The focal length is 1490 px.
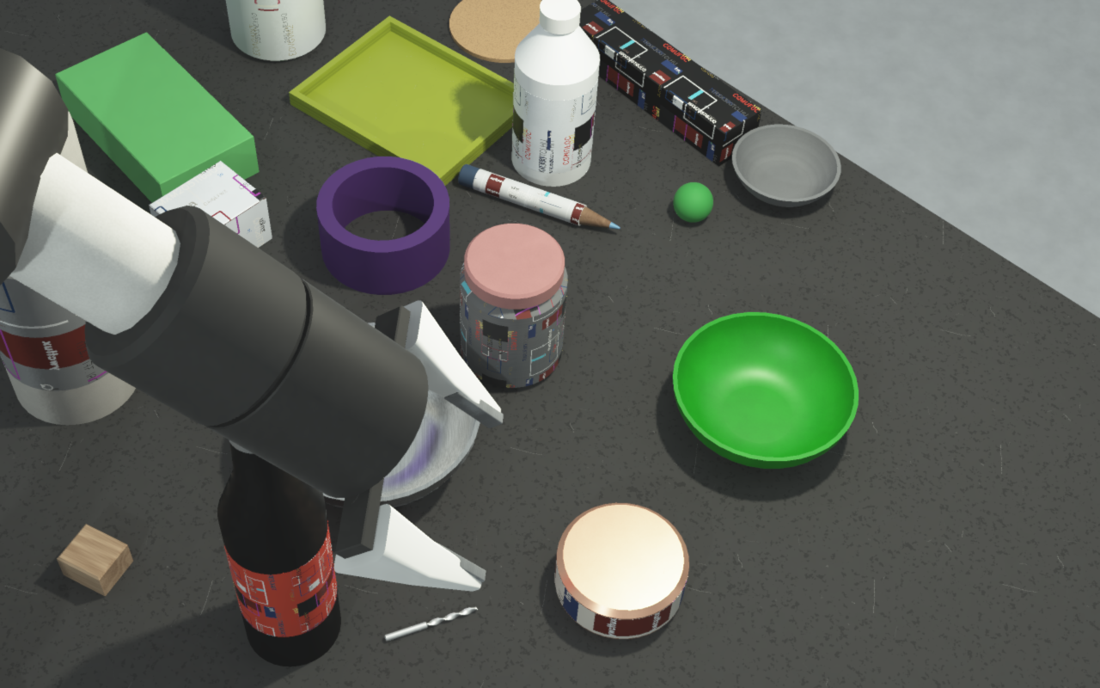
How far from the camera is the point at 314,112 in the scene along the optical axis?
1229 mm

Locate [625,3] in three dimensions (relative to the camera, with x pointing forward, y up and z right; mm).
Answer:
(2762, 631, 140)

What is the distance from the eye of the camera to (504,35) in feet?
4.282

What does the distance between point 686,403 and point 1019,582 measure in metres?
0.252

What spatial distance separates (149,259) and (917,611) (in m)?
0.648

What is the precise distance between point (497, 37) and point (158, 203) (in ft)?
1.165

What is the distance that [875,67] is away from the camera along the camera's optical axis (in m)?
2.681

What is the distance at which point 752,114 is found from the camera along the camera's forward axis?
3.956 feet

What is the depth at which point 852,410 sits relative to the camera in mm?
1022

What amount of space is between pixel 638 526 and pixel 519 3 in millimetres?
570

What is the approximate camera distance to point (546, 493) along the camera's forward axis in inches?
40.04

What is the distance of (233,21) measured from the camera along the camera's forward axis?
125.6cm

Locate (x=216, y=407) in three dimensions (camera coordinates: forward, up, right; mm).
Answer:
(502, -21, -113)

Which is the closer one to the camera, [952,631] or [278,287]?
[278,287]

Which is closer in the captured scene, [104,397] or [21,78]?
[21,78]

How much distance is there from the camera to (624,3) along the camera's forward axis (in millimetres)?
2764

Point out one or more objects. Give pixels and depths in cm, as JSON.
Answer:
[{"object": "jar", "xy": [512, 305], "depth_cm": 99.7}]

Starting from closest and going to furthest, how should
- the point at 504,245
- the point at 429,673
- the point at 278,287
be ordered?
the point at 278,287 → the point at 429,673 → the point at 504,245
